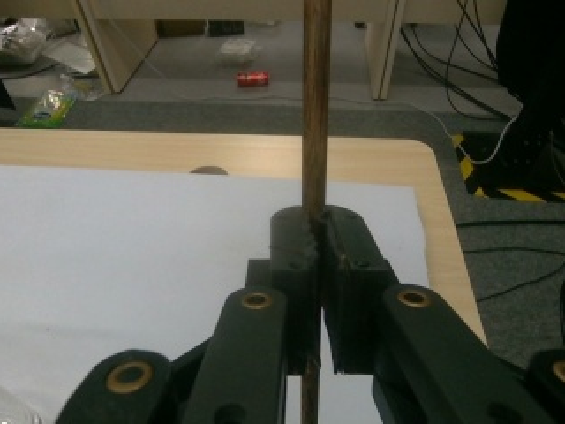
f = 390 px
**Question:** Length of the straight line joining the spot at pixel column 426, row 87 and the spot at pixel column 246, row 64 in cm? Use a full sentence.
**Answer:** Taking depth into account, the spot at pixel column 426, row 87 and the spot at pixel column 246, row 64 are 87.2 centimetres apart.

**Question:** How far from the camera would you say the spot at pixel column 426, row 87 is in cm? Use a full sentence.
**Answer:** The camera is separated from the spot at pixel column 426, row 87 by 174.2 centimetres.

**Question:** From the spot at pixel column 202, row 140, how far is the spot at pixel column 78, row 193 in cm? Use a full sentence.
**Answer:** Measured point to point, the spot at pixel column 202, row 140 and the spot at pixel column 78, row 193 are 15.0 centimetres apart.

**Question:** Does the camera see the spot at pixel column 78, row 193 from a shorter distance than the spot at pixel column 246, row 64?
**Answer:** Yes.

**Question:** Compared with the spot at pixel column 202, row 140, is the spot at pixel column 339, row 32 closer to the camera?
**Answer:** No.

